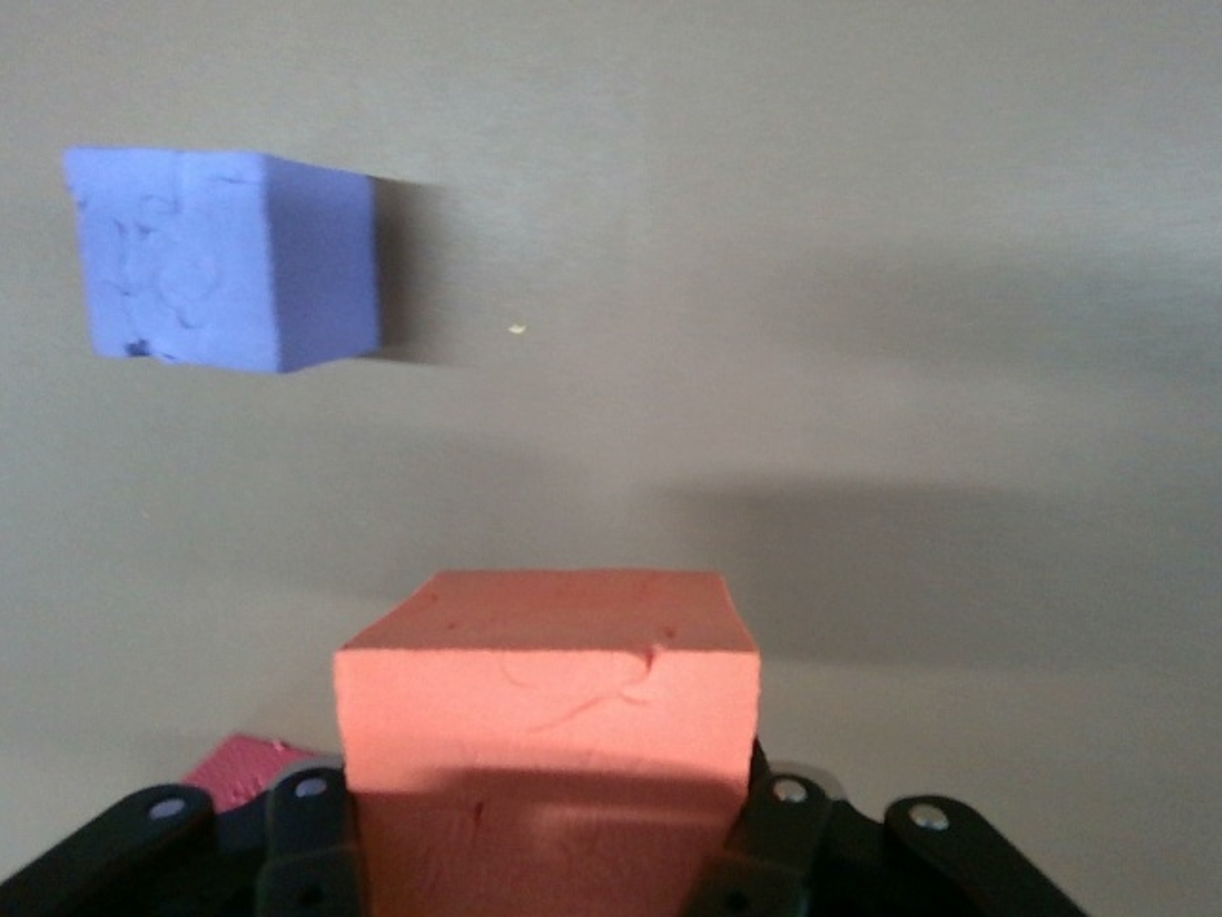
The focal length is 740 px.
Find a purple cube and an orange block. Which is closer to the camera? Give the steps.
Purple cube: at (226, 258), depth ≈ 20.0 cm
Orange block: at (548, 726), depth ≈ 10.5 cm
Depths: 10.5 < 20.0
Closer to the camera: orange block
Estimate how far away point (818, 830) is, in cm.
10.7
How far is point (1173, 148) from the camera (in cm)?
19.9
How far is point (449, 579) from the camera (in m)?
0.155
